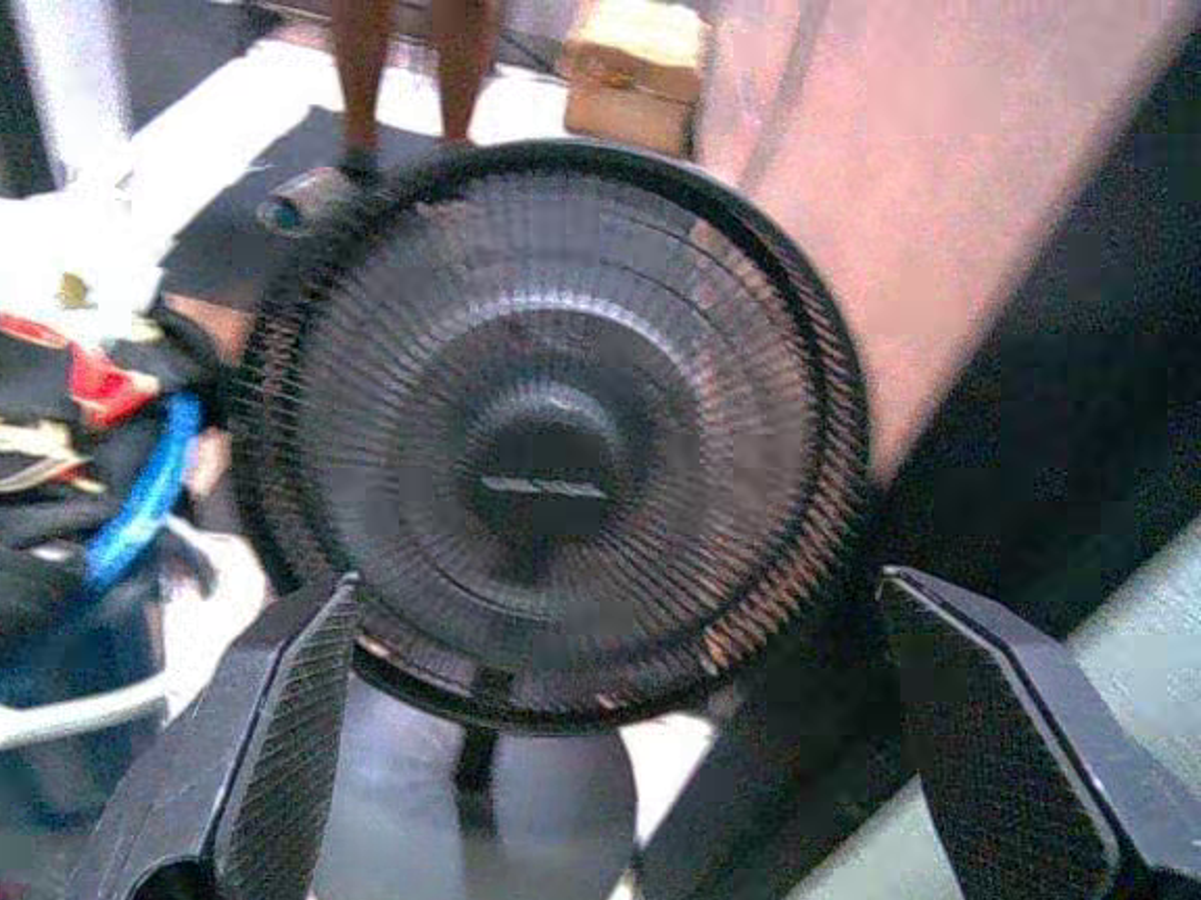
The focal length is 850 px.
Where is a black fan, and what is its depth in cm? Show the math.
Position in the image: (548, 391)
Opposite edges: (264, 307), (751, 661)
Span in pixels = √((751 − 264)² + (661 − 307)²) = 602 px
True span ≈ 33.7 cm
Depth = focal length × true span ÷ span in pixels = 850 × 33.7 ÷ 602 = 47.6 cm
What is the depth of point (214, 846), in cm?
6.7
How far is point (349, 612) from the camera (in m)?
0.108
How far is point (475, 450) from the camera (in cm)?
45.6
